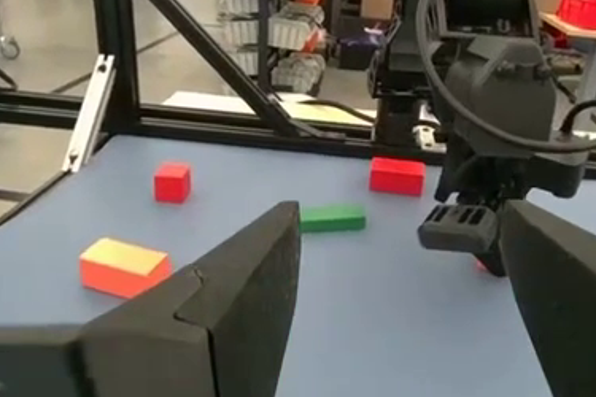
I want to know the distance between the gripper fingertips and the green block.
A. 18 cm
B. 38 cm
Answer:
B
